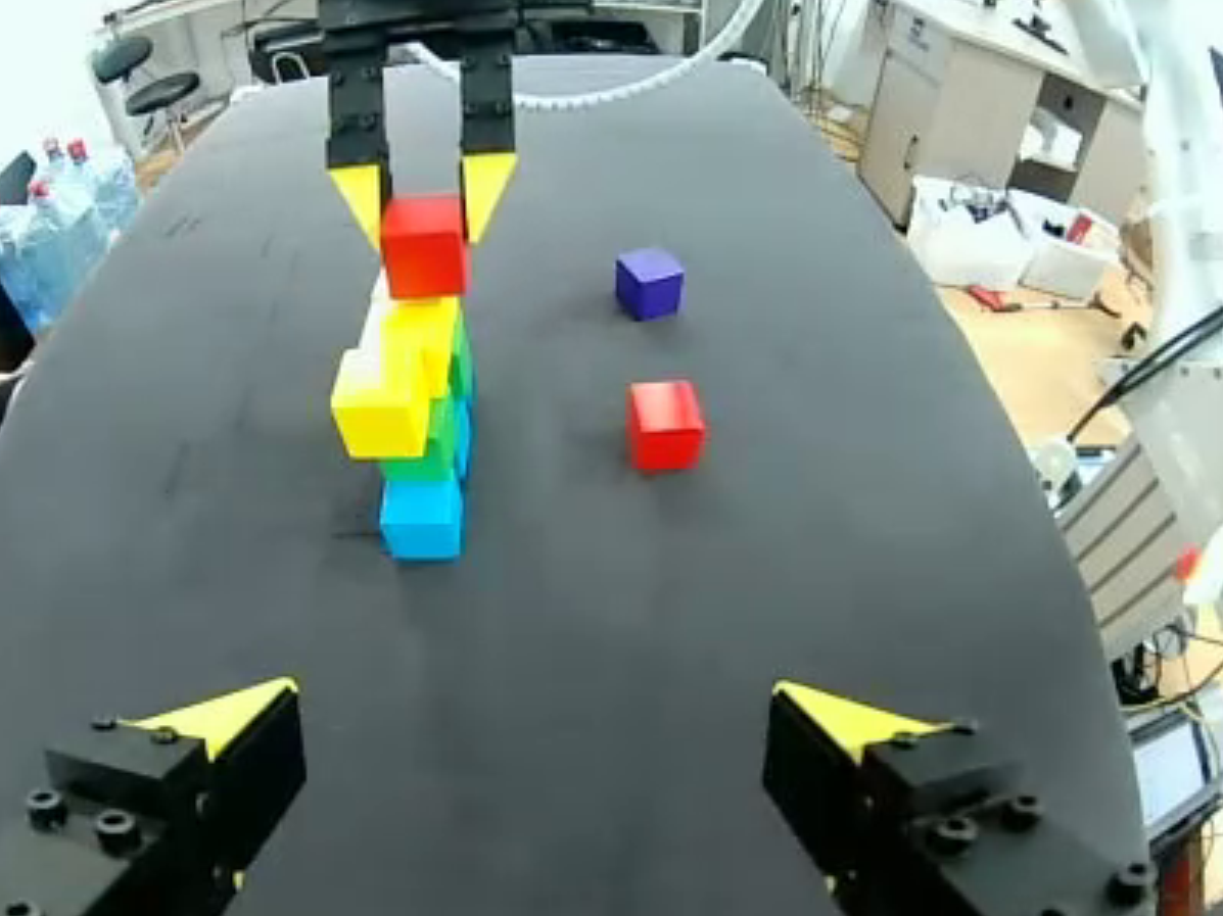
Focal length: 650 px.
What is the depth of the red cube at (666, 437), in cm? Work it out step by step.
Actual size ≈ 4.3 cm
Edge pixels: (666, 381), (666, 470)
Size in the image = 470 - 381 = 89 px
Depth = focal length · actual size / size in the image = 650 · 4.3 / 89 = 31.4 cm
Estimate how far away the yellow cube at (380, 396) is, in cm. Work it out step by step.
Actual size ≈ 4.1 cm
Edge pixels: (380, 350), (380, 458)
Size in the image = 458 - 350 = 108 px
Depth = focal length · actual size / size in the image = 650 · 4.1 / 108 = 24.7 cm
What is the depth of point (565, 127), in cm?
55.8
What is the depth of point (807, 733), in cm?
8.6
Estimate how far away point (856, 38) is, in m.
1.985
